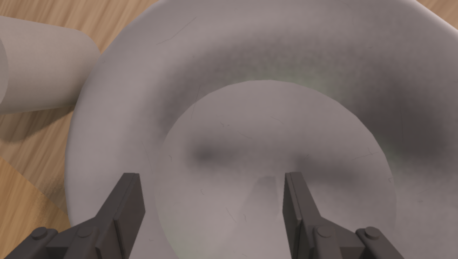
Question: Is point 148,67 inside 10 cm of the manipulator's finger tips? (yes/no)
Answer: yes

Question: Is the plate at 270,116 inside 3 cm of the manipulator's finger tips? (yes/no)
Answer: no

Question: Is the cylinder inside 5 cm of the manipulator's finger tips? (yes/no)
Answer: no

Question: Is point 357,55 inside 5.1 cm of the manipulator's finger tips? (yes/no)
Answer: no

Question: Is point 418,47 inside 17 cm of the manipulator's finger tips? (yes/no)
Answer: yes

